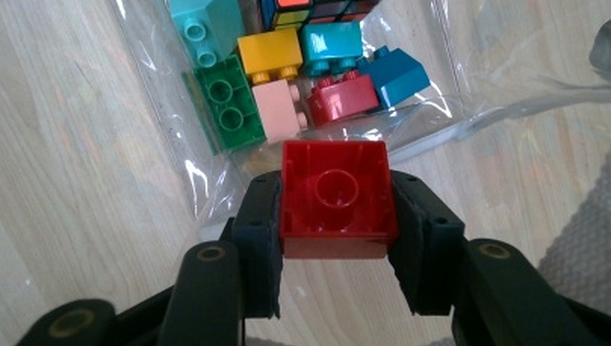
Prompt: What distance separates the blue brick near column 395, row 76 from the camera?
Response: 188 mm.

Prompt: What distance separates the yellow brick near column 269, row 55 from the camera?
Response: 173 mm.

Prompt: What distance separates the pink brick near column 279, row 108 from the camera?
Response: 178 mm.

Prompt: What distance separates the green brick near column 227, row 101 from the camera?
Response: 181 mm.

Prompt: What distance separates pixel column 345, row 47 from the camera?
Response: 179 mm.

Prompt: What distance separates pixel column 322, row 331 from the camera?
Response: 229 mm.

